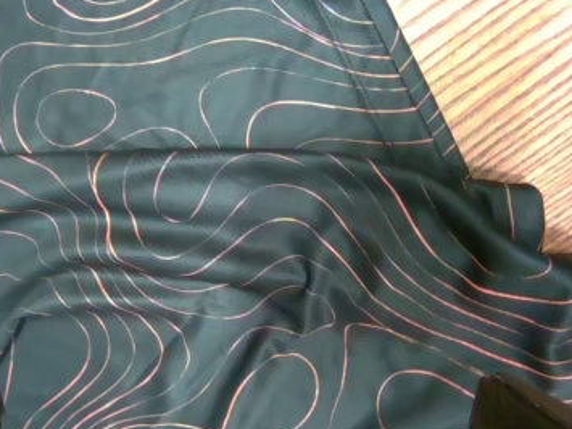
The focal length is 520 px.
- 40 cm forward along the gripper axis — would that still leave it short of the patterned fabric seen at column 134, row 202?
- no
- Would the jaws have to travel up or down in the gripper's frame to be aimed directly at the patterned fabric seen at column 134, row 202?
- down
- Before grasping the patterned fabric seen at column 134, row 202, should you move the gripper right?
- no
